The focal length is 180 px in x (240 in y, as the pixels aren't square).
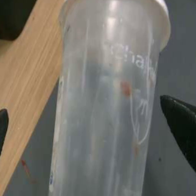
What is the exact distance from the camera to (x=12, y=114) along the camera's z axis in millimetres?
287

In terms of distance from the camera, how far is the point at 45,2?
373mm

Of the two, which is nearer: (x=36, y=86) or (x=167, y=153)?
(x=167, y=153)

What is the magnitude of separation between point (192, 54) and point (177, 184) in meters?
0.10

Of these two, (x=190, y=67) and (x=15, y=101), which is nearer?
(x=190, y=67)

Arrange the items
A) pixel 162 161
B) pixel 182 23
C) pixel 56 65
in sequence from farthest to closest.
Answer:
pixel 56 65 > pixel 182 23 > pixel 162 161

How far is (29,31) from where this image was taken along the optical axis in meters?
0.36

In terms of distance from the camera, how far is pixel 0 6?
0.34m

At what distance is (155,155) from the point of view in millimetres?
189

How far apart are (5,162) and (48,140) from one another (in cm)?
7.5

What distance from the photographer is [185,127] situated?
0.366 feet

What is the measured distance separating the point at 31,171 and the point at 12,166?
3.8 centimetres

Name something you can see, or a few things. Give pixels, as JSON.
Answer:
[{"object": "clear white-lidded plastic cup", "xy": [109, 105]}]

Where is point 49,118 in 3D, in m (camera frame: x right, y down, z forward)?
(-0.069, 0.023, 0.256)

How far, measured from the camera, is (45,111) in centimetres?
26.3

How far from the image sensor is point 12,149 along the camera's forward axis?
0.853 ft

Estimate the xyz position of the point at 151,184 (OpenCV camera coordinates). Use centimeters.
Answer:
(4.9, 6.0, 18.1)
